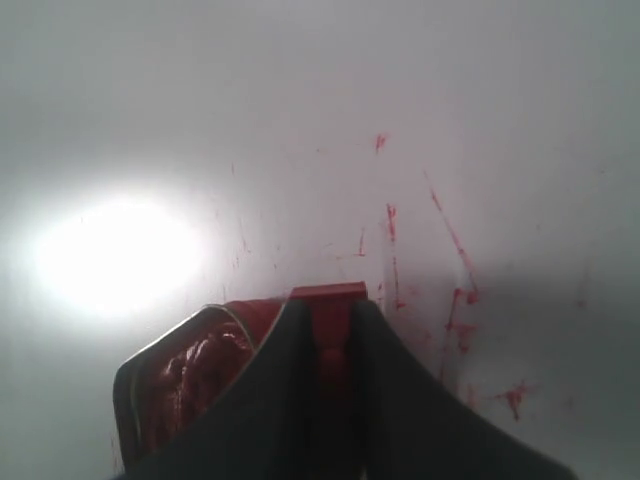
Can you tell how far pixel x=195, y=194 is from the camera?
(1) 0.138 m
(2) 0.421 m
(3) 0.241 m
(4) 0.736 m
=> (3) 0.241 m
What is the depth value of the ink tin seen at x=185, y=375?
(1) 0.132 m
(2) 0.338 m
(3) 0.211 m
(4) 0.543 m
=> (3) 0.211 m
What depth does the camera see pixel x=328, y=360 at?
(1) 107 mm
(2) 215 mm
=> (1) 107 mm
